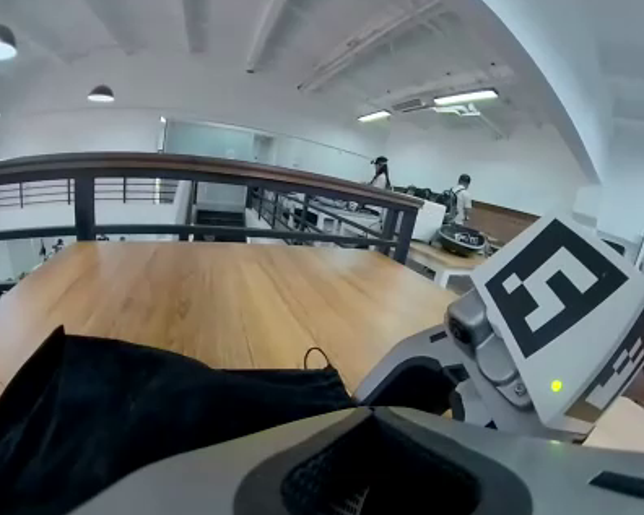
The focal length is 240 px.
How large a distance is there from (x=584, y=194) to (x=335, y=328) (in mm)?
4351

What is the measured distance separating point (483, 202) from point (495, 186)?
37.1cm

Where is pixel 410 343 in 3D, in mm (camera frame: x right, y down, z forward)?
(63, 62, 161)

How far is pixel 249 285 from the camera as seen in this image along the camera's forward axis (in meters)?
0.47

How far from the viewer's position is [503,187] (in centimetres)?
363.6

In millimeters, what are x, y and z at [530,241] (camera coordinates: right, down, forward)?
(98, -11, 92)

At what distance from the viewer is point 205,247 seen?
25.31 inches

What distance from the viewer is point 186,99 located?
4725mm

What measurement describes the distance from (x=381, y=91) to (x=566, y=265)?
597.1 cm

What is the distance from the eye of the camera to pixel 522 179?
3315 millimetres

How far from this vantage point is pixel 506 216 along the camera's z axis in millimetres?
3647

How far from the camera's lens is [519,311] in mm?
82

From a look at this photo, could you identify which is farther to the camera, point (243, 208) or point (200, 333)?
point (243, 208)

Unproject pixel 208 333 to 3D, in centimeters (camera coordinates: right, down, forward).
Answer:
(-15.2, 9.7, 30.9)

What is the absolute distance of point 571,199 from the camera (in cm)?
260.1

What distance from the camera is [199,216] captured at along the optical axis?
221.24 inches

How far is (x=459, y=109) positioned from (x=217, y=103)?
15.921 ft

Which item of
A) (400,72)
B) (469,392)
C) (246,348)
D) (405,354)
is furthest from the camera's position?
(400,72)

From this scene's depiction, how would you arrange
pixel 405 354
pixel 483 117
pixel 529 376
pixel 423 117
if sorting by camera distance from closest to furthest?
1. pixel 529 376
2. pixel 405 354
3. pixel 483 117
4. pixel 423 117

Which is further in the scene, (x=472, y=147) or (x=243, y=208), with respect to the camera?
(x=243, y=208)

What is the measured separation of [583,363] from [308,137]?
627.3 cm

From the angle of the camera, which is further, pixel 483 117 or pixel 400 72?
pixel 400 72

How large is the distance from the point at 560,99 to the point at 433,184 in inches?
148.44
